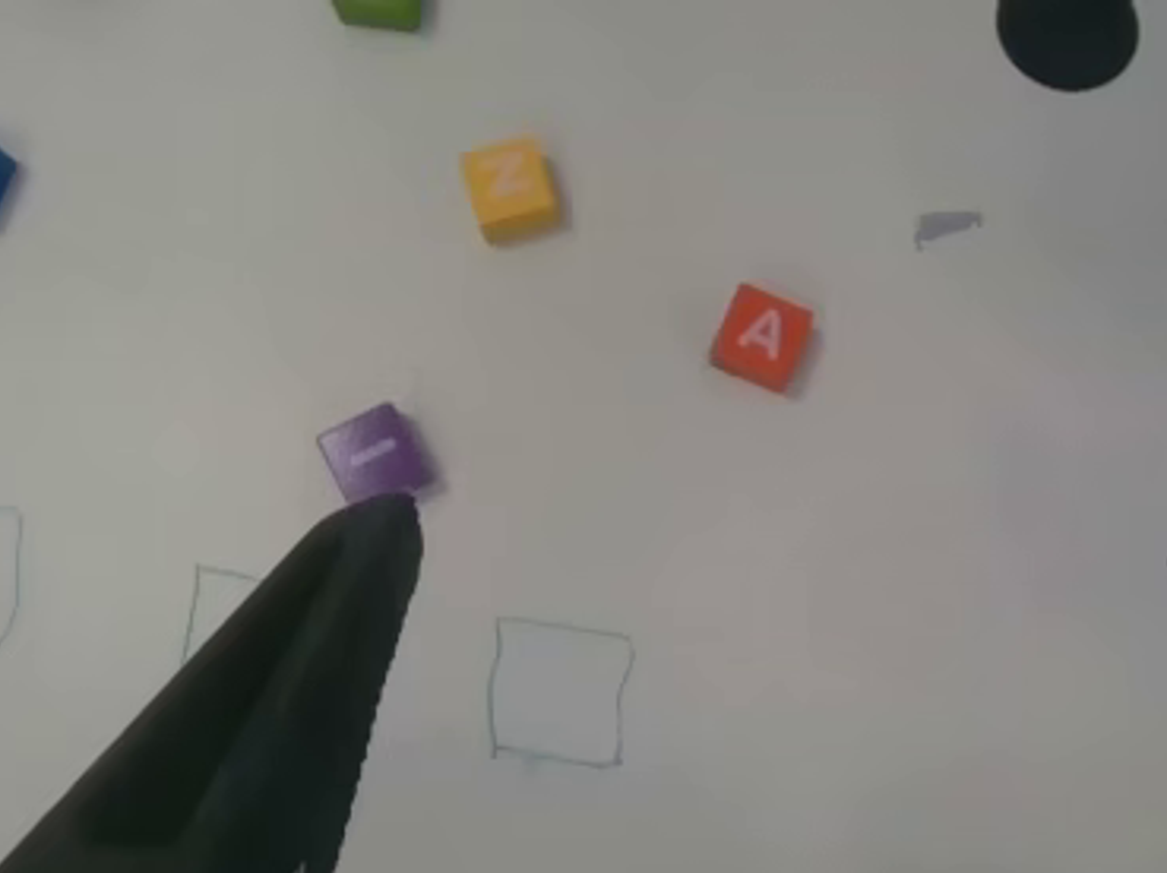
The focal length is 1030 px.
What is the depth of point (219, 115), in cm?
39.4
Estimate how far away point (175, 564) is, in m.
0.371
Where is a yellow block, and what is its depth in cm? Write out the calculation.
Position in the image: (510, 185)
Edge pixels: (496, 146), (526, 236)
Size in the image = √((526 - 496)² + (236 - 146)²) = 95 px
Physical size ≈ 3.4 cm
Depth = focal length · physical size / size in the image = 1030 · 3.4 / 95 = 36.9 cm
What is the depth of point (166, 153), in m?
0.391
